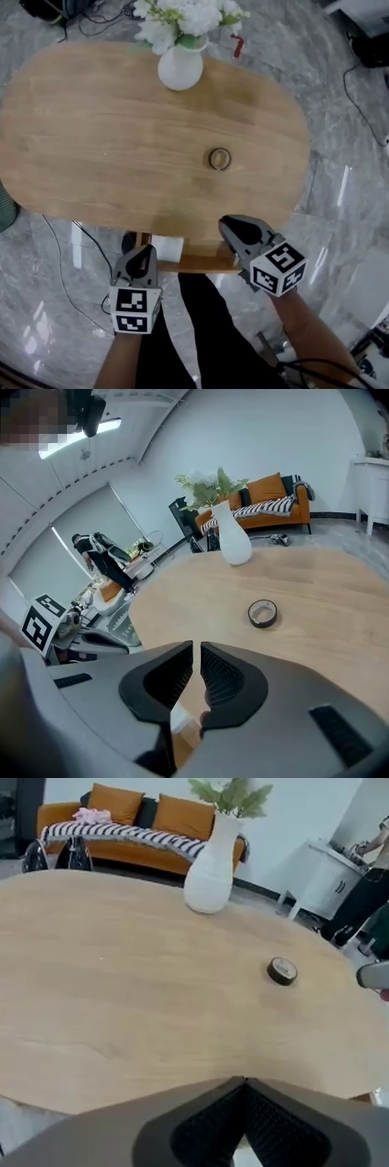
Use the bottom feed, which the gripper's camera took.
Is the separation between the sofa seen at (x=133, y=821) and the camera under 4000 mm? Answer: Yes
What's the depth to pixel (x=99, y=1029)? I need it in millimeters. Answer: Roughly 200 mm from the viewpoint.
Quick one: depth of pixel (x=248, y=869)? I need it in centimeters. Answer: Roughly 195.3 cm.
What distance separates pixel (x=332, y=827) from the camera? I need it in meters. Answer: Roughly 1.463 m.
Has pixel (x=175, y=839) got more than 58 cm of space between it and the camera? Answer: Yes
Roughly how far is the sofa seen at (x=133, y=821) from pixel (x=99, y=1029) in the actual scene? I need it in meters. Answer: It's about 2.026 m.
